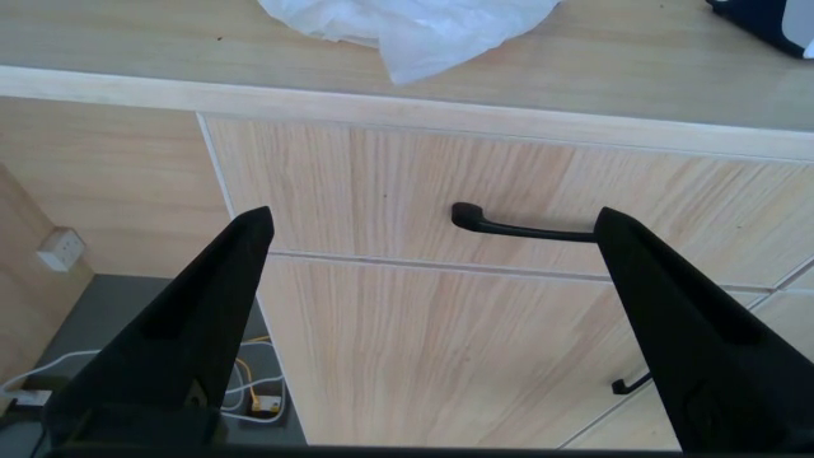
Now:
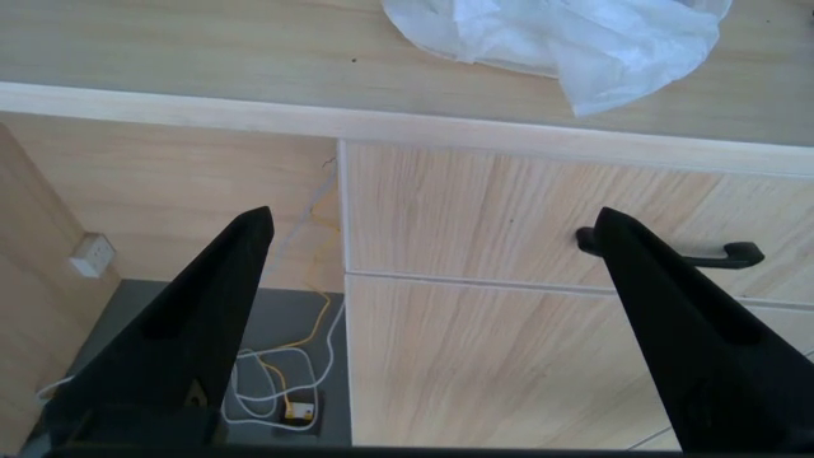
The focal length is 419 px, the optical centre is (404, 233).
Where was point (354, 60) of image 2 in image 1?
[217, 39]
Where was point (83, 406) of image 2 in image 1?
on the gripper
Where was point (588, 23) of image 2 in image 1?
out of view
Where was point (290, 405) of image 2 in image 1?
[256, 397]
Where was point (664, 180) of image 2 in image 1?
[522, 153]
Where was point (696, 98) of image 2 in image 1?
[547, 72]
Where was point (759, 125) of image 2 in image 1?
[603, 97]
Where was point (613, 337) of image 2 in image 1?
[521, 318]
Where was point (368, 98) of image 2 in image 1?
[218, 73]
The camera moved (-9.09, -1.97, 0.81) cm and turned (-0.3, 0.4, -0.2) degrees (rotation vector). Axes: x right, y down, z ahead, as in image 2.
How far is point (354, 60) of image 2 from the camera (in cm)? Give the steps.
In image 1: (217, 39)
Lens distortion: small
With the camera's turn undone = (217, 39) rotated by (0.3, -0.4, 0.2) degrees = (214, 35)
Parallax in x = 214 − 354 = -140 px
Pixels from centre = 214 − 404 = -190 px
Depth = (focal length × move right − pixels from centre × move ahead) / parallax = (419 × (-9.09) − (-190) × 0.81) / (-140) = (-3808.71 − (-153.9)) / (-140) = -3654.81 / (-140) = 26.1 cm
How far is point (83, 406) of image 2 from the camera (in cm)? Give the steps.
In image 1: it moves with the camera, so can't triangulate
Estimated depth ≈ 6.4 cm
